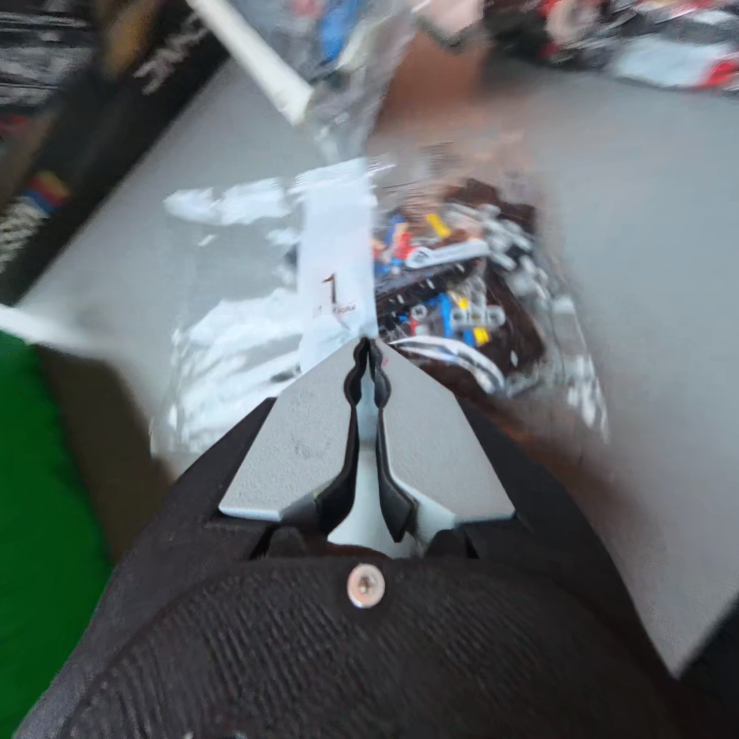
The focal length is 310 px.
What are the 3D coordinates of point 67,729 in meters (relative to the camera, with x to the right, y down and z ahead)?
(-0.037, 0.044, 0.038)

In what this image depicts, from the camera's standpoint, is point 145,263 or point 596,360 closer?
point 596,360

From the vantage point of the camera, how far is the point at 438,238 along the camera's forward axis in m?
0.163

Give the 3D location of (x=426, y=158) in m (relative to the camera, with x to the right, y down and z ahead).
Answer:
(0.037, -0.137, 0.202)

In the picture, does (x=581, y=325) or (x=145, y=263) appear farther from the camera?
(x=145, y=263)

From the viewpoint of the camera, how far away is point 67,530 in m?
0.156

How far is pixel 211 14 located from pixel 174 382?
0.610 feet

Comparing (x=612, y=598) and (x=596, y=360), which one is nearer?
(x=612, y=598)

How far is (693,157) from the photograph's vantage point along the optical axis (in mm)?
165

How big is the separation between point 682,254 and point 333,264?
0.577 feet

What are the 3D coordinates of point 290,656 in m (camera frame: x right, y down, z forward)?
(-0.011, 0.040, 0.043)

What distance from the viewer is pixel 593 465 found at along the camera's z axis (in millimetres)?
134

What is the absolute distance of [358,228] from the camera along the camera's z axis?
7.22 inches

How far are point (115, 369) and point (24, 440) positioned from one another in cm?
5.6

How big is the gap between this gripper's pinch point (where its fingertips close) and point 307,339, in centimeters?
3.4

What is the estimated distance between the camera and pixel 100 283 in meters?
0.231

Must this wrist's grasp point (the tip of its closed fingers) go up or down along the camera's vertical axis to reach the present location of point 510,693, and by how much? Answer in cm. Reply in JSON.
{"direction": "down", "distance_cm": 5.6}

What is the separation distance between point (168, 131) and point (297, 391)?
0.312 metres

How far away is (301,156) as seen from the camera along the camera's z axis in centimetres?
22.6

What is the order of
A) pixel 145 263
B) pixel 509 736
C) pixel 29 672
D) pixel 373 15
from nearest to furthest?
pixel 509 736 < pixel 29 672 < pixel 373 15 < pixel 145 263

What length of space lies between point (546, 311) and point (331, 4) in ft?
0.558

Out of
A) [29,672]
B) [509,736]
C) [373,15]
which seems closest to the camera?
[509,736]

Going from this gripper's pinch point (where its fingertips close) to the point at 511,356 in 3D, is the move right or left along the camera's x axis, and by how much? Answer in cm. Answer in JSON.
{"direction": "right", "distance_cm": 6.4}

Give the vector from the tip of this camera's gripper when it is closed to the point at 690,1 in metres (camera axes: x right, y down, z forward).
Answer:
(0.163, -0.172, 0.005)

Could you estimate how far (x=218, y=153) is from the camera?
24.6 centimetres

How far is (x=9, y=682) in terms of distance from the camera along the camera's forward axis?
0.105 meters

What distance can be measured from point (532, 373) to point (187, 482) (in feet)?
0.454
